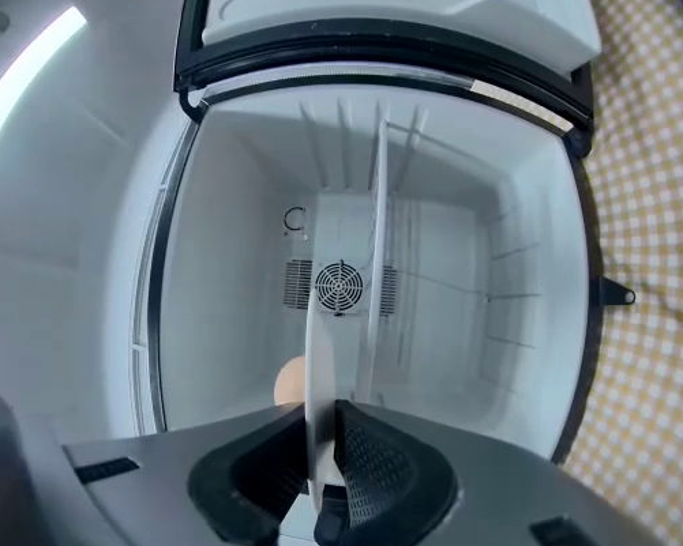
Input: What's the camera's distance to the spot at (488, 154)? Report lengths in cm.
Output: about 23.0 centimetres
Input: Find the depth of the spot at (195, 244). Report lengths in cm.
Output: about 19.7 centimetres
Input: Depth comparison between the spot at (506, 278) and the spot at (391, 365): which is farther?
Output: the spot at (391, 365)
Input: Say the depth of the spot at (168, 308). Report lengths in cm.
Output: about 16.2 centimetres
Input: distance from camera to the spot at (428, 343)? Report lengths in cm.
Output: about 34.0 centimetres
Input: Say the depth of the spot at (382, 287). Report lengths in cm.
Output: about 35.6 centimetres
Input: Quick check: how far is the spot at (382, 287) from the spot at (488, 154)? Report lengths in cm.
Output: about 25.5 centimetres
